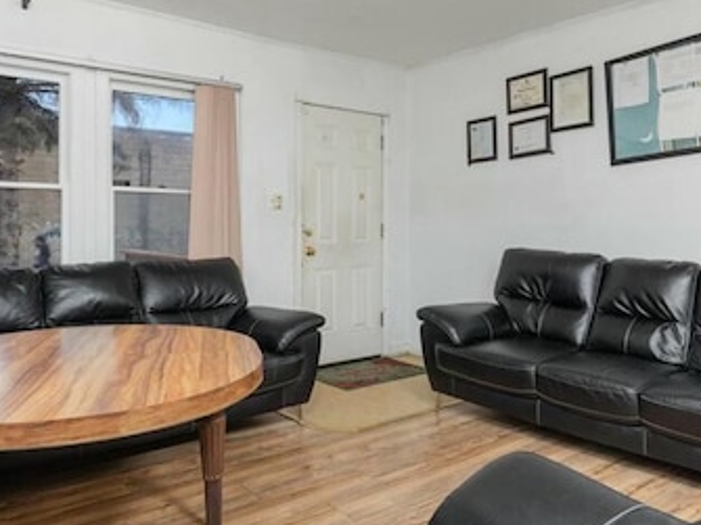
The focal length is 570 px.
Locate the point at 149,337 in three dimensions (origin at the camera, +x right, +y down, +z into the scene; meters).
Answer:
(-0.71, 0.26, 2.00)

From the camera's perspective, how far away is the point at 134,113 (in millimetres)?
3797

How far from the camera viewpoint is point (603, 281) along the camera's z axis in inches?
137

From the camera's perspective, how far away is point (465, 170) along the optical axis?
4.78m

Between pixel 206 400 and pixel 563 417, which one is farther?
pixel 563 417

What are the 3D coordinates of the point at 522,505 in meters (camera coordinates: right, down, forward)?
(0.31, 0.44, 1.09)

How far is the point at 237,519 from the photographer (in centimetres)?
228

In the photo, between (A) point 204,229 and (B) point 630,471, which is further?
(A) point 204,229

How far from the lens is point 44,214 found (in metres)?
3.46

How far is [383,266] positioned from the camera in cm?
520

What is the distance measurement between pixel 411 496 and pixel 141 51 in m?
3.13

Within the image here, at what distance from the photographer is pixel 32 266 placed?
11.2ft

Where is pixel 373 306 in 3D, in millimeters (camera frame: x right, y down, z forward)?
(193, 378, 5126)

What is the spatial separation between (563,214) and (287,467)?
2.64 metres

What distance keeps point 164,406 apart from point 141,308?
2213mm

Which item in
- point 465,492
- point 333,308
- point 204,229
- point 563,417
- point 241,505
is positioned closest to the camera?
point 465,492

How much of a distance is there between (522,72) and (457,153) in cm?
83

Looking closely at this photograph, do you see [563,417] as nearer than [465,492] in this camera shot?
No

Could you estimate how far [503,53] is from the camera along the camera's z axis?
4.45m

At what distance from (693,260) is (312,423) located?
2.50 m

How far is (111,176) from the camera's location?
367 centimetres

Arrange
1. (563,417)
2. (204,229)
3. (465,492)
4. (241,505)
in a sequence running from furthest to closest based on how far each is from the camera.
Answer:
(204,229), (563,417), (241,505), (465,492)

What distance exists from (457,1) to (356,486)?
9.59 feet
